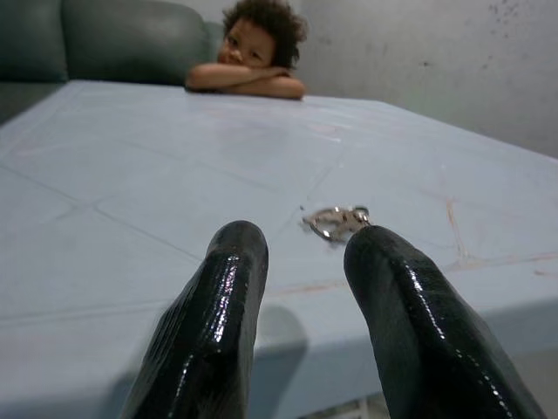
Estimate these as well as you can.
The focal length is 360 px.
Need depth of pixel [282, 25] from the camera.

Roughly 0.830 meters

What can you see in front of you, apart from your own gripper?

A pale table, a small shiny metal object, a child, a padded seat and a wall

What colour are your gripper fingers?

Black

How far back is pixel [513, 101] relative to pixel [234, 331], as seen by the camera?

Roughly 0.810 meters

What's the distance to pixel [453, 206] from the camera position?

Roughly 0.295 meters

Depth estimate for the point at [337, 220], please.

Roughly 0.237 meters

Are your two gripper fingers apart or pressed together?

Apart

